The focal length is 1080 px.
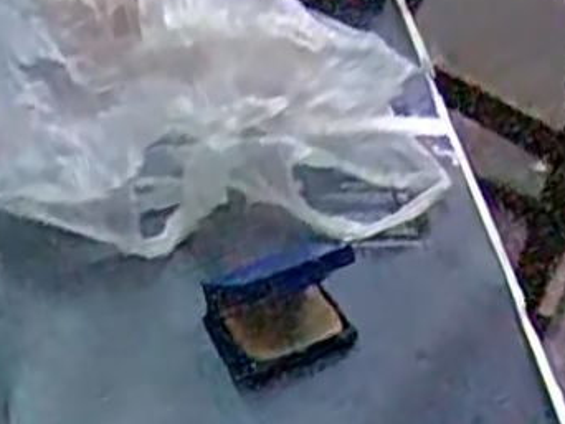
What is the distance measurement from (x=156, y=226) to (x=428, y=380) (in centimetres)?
16.9

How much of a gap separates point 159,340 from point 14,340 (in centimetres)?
7.3

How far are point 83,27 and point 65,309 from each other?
161 millimetres

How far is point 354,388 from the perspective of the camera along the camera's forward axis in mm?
551

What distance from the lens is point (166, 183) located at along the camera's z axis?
0.597m

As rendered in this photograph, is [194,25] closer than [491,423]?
No

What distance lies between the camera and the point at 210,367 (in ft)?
1.760

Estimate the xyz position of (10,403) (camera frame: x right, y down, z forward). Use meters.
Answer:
(-0.129, 0.091, 0.506)

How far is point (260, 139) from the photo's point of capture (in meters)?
0.595

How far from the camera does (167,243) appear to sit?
57.9 cm

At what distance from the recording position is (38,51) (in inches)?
22.77

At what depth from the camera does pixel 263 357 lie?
1.762 feet

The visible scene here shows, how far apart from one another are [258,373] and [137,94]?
0.555 ft

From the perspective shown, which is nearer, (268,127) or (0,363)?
(0,363)

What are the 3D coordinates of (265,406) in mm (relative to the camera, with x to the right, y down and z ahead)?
(-9, 96, 535)

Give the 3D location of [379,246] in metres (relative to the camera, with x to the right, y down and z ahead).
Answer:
(0.055, 0.020, 0.626)

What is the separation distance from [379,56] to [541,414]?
0.217 m

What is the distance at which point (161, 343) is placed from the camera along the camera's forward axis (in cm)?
54.4

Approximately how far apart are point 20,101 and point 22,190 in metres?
0.050

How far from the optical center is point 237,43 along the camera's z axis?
613mm

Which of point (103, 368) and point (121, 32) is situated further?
point (121, 32)
